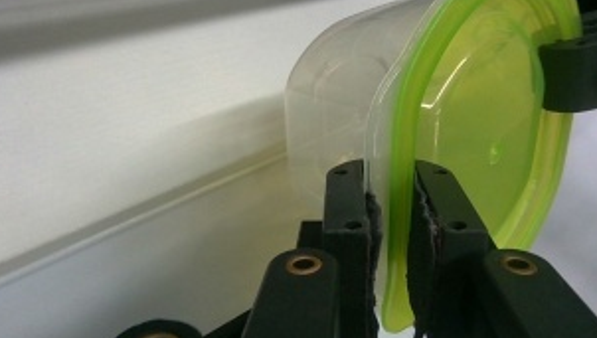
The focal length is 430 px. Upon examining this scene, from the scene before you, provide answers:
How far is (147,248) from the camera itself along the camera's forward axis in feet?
0.55

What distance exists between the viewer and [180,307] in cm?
15.8

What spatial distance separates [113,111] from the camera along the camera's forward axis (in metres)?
0.18

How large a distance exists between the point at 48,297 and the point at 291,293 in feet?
0.40

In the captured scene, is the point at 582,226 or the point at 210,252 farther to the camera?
the point at 582,226

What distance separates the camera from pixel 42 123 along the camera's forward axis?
0.550 ft

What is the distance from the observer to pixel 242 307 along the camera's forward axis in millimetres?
163

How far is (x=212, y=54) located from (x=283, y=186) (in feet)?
0.24

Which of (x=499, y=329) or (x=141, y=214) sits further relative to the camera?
(x=141, y=214)

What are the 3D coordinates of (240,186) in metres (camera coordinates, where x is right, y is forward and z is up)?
(-0.025, 0.192, -0.008)

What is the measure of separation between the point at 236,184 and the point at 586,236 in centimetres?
20.5

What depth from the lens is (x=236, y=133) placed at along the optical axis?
19.0cm

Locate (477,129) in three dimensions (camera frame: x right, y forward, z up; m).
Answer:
(0.061, 0.140, 0.013)

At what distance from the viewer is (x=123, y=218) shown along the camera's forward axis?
0.16 m

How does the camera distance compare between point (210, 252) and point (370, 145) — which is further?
point (210, 252)

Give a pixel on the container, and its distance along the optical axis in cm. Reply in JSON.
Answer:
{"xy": [461, 115], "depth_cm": 13.4}

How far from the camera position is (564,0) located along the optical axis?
12.4 cm

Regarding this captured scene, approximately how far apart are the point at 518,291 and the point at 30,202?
15.1 cm
